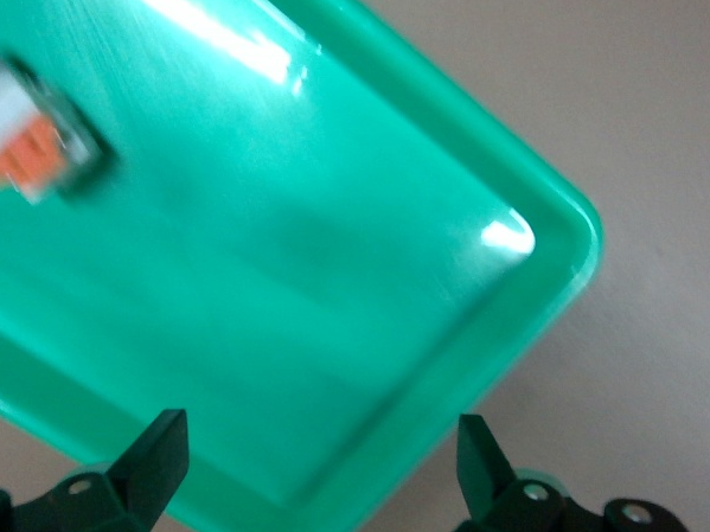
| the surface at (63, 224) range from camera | 22 cm |
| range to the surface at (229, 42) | 20 cm |
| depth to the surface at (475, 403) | 22 cm |
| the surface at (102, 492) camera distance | 10 cm |
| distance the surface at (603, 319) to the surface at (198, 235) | 21 cm |
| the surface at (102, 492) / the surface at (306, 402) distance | 15 cm |
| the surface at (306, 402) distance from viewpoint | 25 cm |
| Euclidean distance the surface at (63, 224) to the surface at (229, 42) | 12 cm |
